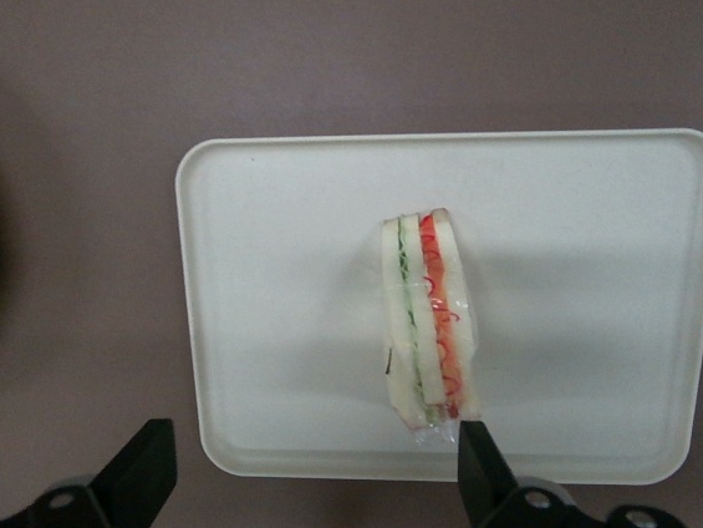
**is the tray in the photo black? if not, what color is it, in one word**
white

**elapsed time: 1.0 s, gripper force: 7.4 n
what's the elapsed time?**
1.0 s

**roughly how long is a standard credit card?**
a standard credit card is about 8.6 centimeters long.

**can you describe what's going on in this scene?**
a wrapped sandwich with green and red fillings is lying on a pale rectangular tray, which rests on a plain brownish surface. two dark gripper fingers poke in from the bottom edge of the picture.

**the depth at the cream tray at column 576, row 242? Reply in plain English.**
It's about 34.1 centimetres away.

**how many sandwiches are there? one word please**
one

